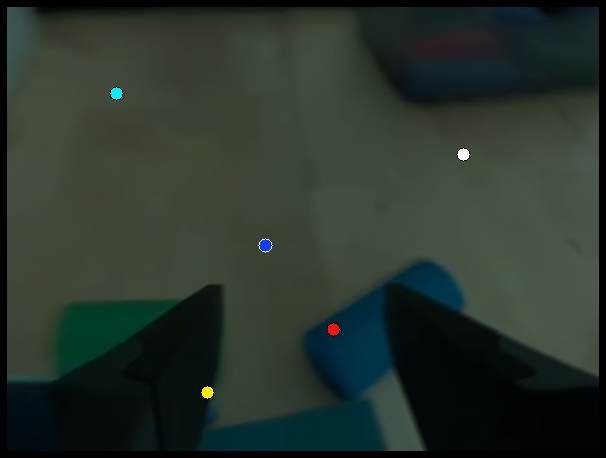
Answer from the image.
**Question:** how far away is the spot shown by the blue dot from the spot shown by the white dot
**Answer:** 0.140 meters.

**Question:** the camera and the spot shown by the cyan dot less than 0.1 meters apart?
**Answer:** No.

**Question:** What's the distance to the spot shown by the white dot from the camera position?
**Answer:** 0.254 meters.

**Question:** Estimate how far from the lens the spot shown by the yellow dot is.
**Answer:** 0.086 meters.

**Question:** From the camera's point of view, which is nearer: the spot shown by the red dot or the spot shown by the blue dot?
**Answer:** The spot shown by the red dot.

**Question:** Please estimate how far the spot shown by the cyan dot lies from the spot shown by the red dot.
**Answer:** 0.219 meters.

